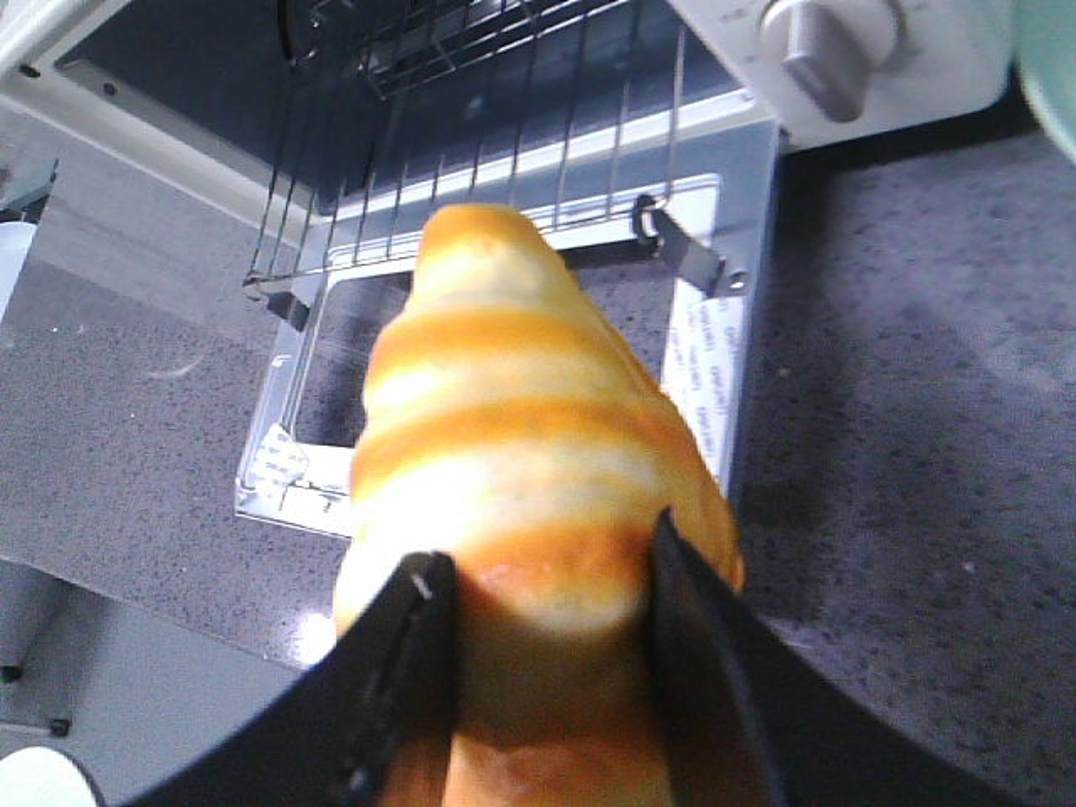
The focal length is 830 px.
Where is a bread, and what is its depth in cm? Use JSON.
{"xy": [525, 453], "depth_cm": 10.2}
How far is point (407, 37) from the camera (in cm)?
45.4
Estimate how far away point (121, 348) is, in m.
0.680
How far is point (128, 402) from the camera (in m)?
0.633
